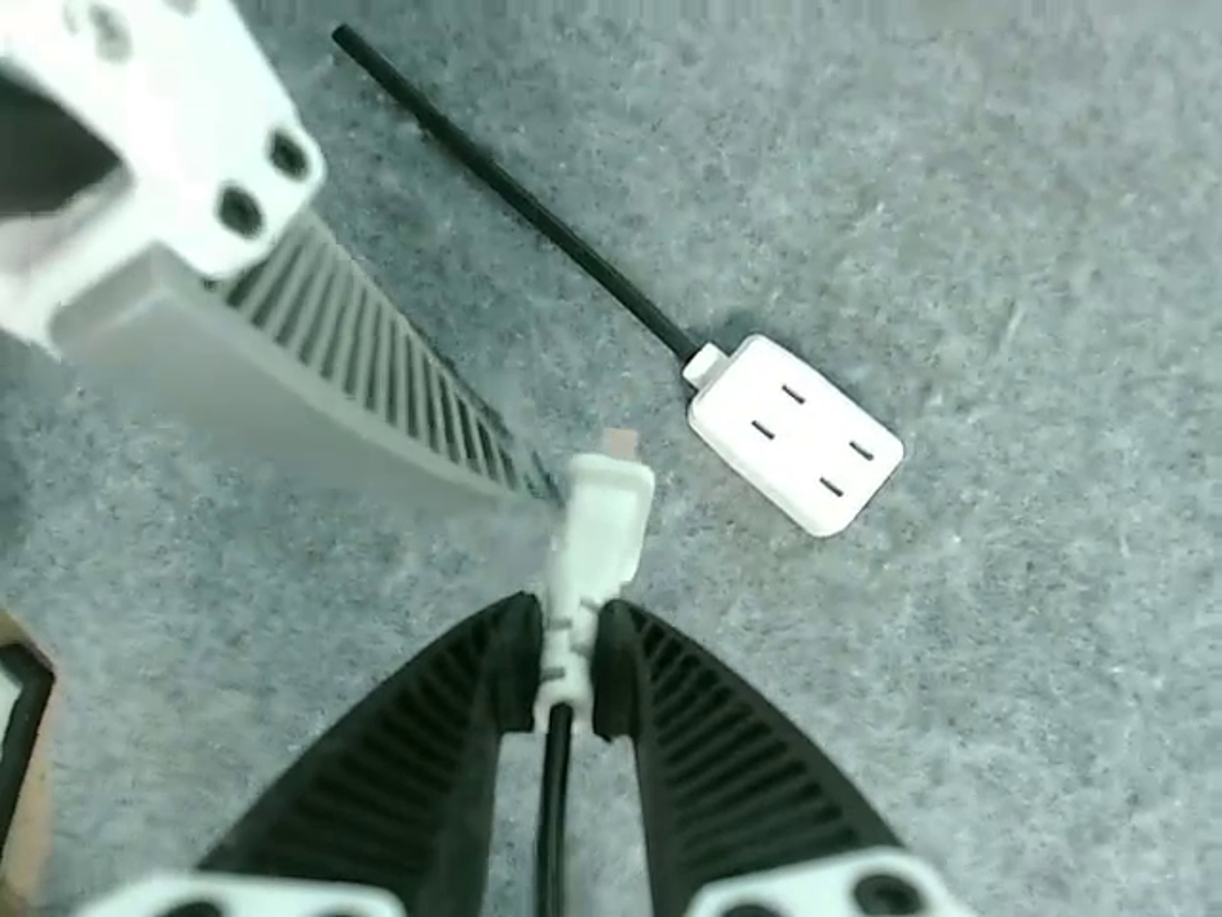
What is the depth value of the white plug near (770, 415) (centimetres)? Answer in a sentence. Along the camera's viewing axis, the white plug near (770, 415) is 21.6 centimetres out.
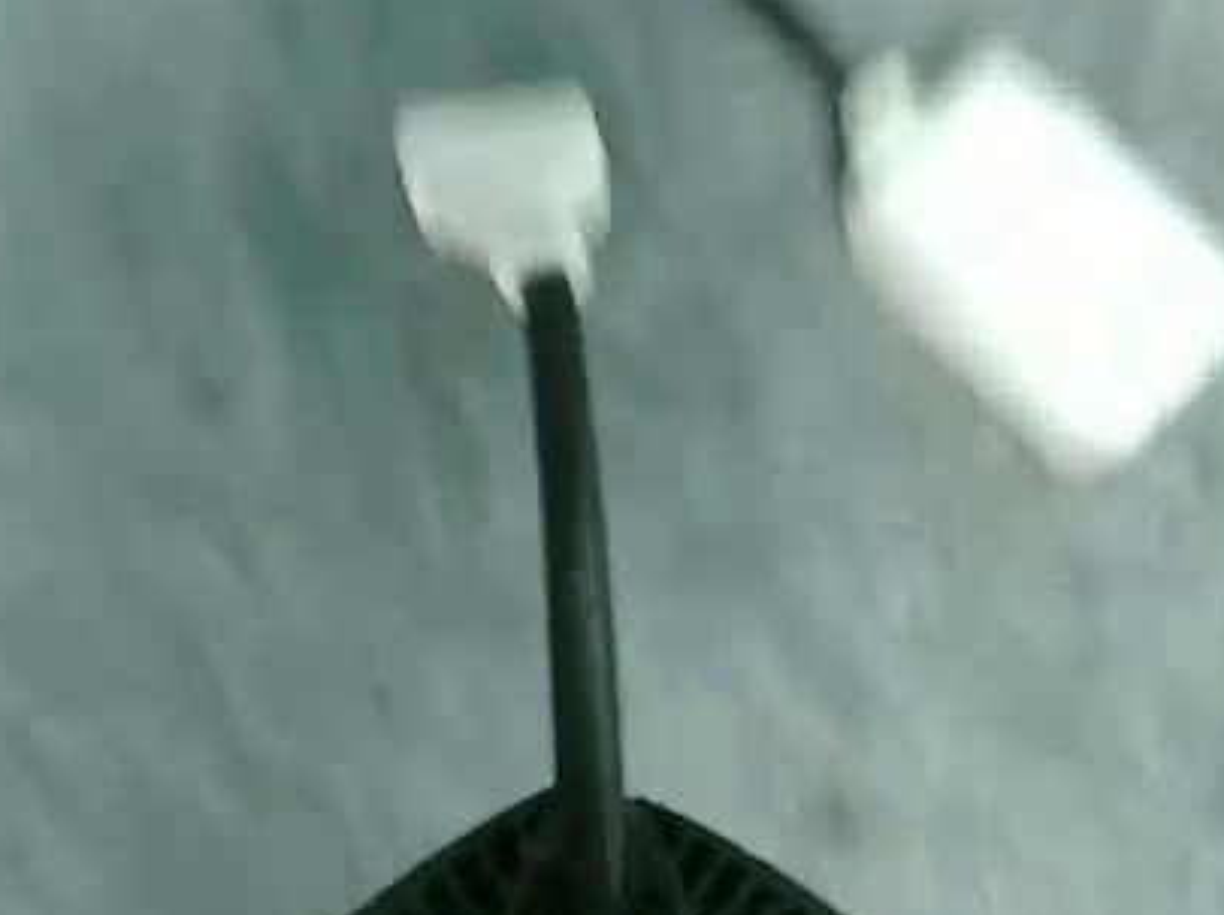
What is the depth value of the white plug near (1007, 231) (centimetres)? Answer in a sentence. Along the camera's viewing axis, the white plug near (1007, 231) is 17.2 centimetres out.
